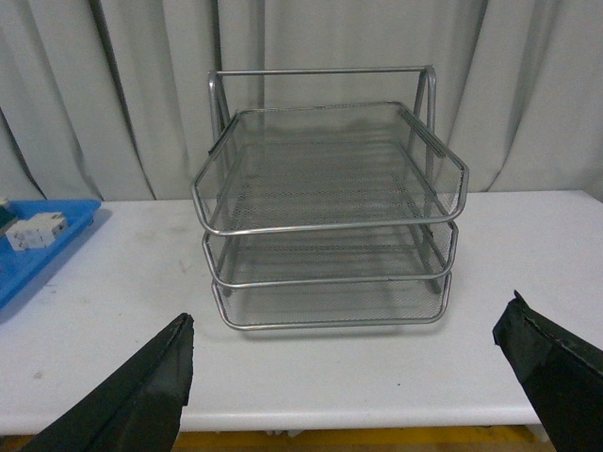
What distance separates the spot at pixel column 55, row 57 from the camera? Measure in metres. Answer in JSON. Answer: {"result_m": 0.57}
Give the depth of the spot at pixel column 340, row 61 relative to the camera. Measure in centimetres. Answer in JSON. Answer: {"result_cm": 60}
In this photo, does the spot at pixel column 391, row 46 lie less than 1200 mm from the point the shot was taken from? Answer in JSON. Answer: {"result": true}
